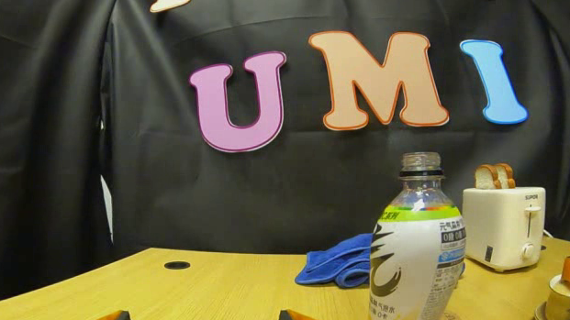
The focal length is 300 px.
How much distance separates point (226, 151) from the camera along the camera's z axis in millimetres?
822

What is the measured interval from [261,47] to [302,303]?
0.77m

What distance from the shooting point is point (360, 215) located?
2.554ft

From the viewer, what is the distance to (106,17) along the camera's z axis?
77.8 cm

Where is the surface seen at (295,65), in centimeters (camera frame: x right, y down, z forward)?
(4.0, -30.8, 81.4)

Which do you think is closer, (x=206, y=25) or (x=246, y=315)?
(x=246, y=315)

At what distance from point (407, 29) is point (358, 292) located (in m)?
0.82

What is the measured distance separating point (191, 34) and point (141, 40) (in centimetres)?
17.3

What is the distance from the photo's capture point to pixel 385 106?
0.77 metres

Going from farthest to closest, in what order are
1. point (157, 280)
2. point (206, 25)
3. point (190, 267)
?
point (206, 25) > point (190, 267) > point (157, 280)

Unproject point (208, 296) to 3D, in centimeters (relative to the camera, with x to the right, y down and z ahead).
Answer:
(-11.2, 24.7, 41.0)

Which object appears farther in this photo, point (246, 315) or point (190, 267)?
point (190, 267)

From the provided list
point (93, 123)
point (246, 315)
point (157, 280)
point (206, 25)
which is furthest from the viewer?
point (206, 25)

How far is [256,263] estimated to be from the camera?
0.62 m

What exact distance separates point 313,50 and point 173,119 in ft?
1.56

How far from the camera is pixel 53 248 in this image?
0.53 m

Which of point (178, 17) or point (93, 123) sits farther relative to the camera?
point (178, 17)

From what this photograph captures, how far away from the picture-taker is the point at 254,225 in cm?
79.7

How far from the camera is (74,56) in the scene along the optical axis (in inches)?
25.92

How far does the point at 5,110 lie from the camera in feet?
1.50

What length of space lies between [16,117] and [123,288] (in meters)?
0.54

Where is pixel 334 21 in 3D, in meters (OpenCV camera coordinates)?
(0.176, -0.476, 0.806)

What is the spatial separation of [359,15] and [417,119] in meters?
0.40
